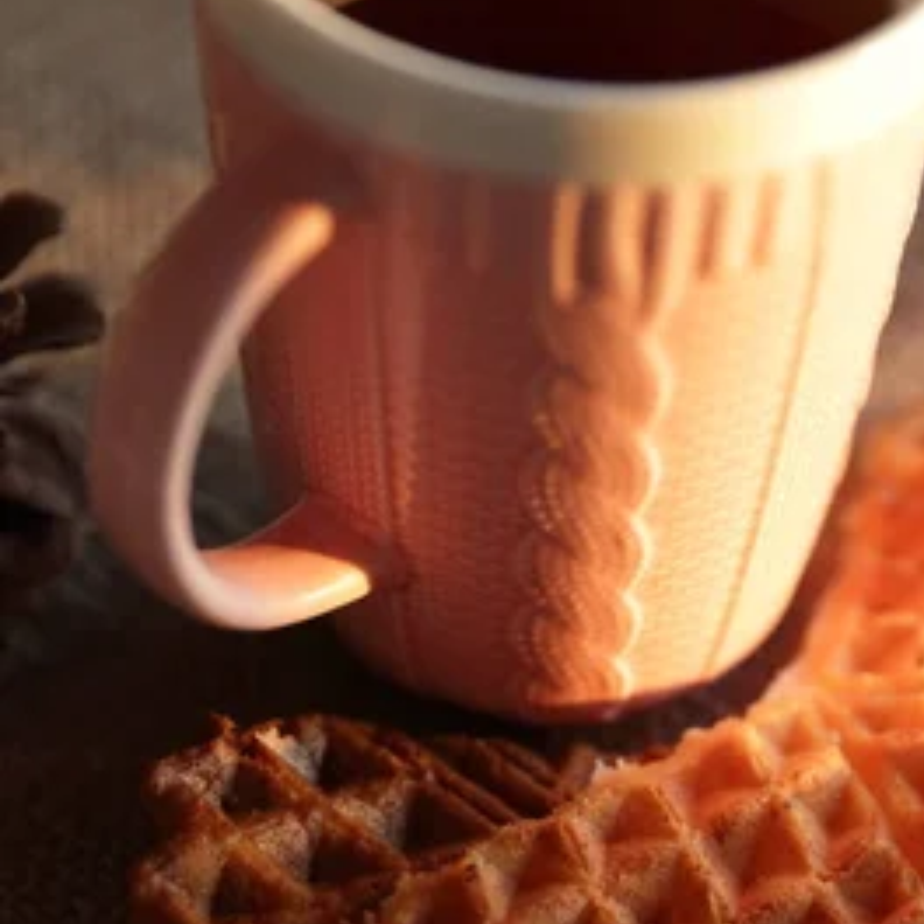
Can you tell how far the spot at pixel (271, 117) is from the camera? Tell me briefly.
Approximately 37.9 cm.
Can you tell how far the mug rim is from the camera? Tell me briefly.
Approximately 36.0 cm.
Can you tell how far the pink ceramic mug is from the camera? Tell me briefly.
Approximately 37.3 cm.
